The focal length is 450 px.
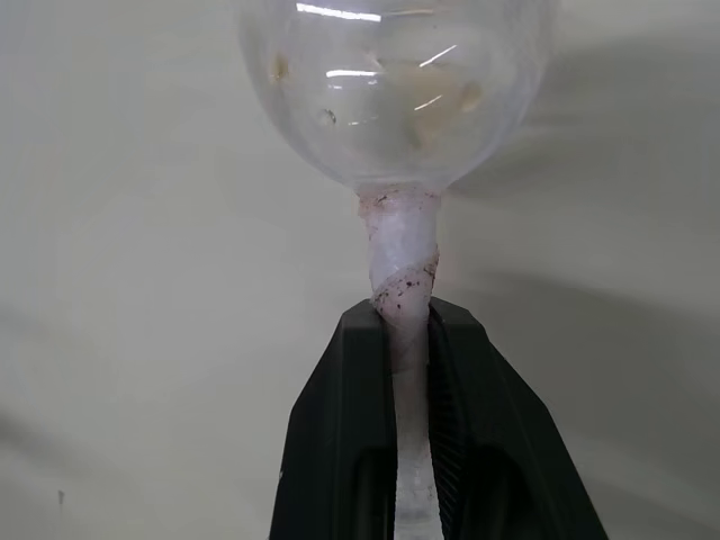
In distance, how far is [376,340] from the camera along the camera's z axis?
76 mm

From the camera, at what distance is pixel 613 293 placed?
10.7cm

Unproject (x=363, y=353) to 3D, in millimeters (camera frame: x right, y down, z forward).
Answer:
(2, 13, 73)

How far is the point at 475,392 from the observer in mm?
66

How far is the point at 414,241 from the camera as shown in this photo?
0.08 meters

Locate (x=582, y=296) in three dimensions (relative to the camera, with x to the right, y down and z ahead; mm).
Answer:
(56, 6, 107)

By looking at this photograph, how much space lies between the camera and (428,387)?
8.1cm

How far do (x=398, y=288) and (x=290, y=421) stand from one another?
30 mm

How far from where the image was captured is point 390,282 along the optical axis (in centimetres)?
8.2

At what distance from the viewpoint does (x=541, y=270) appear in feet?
0.35

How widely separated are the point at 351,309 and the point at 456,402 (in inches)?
1.15

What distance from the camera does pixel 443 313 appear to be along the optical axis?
0.08 meters

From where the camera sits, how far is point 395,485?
6.2 cm

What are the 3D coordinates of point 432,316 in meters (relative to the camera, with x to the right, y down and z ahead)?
(0.015, 0.008, 0.084)
